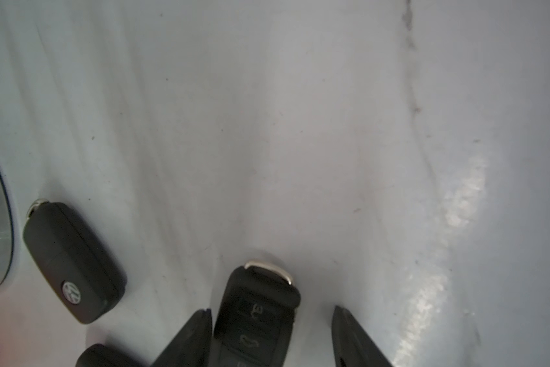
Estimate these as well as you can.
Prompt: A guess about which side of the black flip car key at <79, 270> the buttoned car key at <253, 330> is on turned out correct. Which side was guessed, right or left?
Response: right

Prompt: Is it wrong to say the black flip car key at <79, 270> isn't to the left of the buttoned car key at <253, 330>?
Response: yes

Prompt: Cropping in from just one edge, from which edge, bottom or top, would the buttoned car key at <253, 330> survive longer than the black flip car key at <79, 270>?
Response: top

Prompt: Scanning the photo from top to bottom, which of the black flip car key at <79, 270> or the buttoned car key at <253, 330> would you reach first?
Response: the black flip car key

